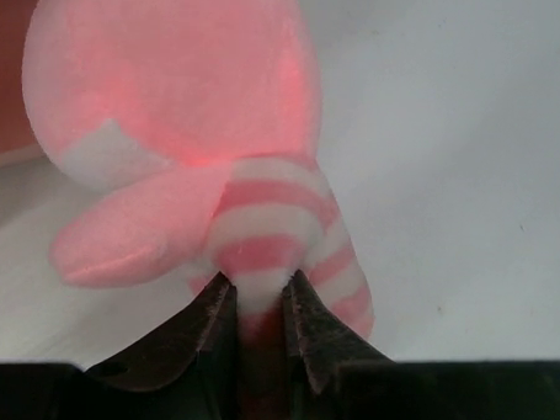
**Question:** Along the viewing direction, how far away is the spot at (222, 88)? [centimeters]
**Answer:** 14

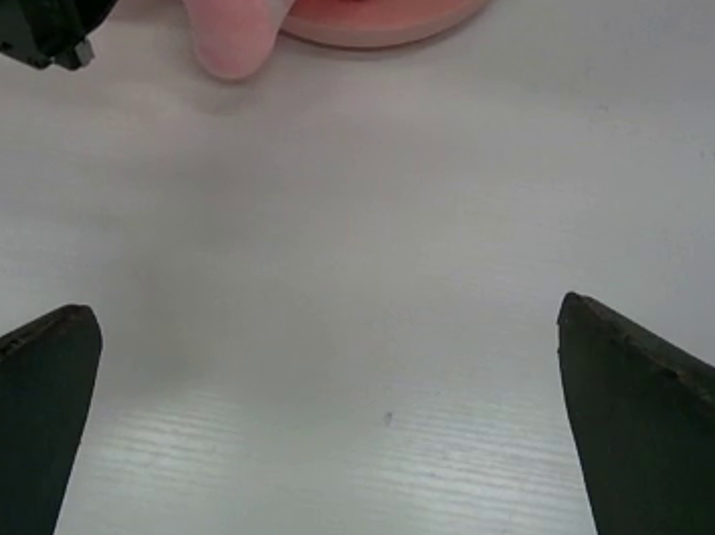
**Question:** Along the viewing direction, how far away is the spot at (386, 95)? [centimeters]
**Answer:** 42

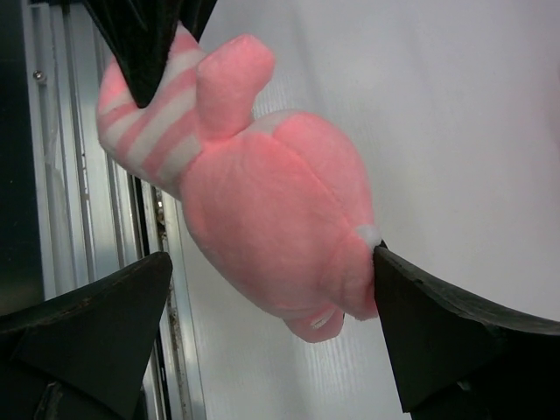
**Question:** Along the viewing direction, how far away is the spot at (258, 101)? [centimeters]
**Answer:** 36

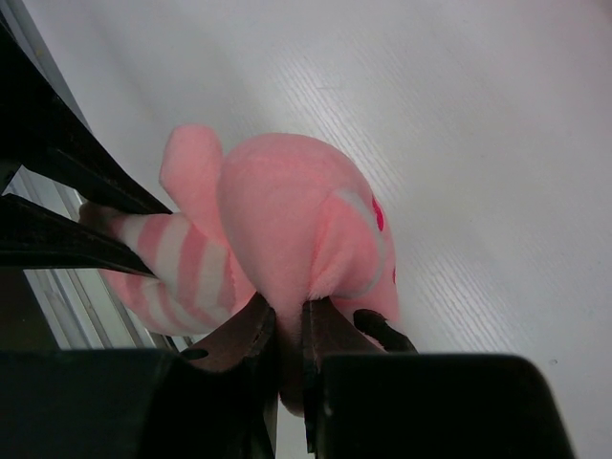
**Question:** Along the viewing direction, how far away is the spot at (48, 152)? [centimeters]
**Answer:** 13

